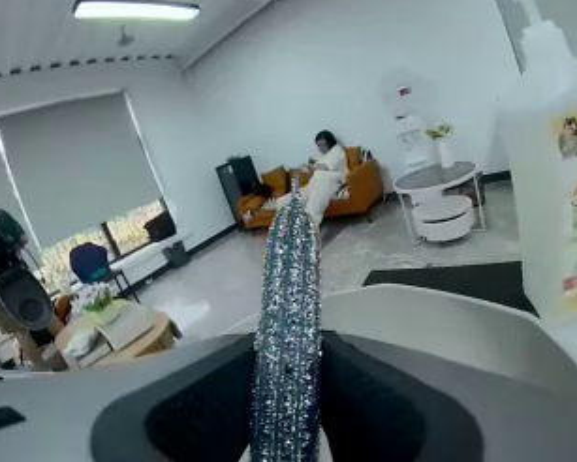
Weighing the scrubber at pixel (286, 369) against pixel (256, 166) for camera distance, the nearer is the scrubber at pixel (286, 369).
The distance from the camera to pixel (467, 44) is 1.88 meters.
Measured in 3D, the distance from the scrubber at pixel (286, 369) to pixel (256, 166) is 3.78 meters.
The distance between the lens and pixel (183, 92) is 3.59 meters.
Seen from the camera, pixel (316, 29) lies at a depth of 2.50 meters.
